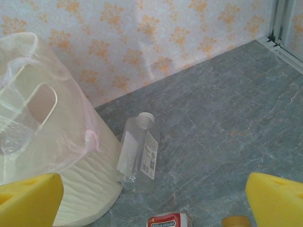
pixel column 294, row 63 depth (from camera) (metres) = 0.454
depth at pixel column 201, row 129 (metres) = 0.421
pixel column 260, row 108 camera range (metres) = 0.403
